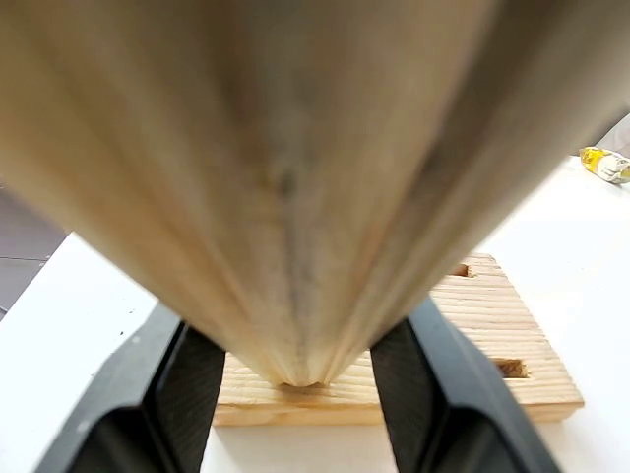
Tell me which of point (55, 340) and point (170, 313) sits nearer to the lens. Pretty sure it's point (170, 313).
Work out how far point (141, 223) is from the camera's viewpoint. Somewhere near 42 mm.
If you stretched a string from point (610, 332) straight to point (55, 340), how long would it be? I get 399 mm.
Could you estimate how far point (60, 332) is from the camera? It's roughly 186 mm from the lens.
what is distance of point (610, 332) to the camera Point (610, 332) sits about 235 mm away.
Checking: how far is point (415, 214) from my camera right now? The camera is 43 mm from point (415, 214).
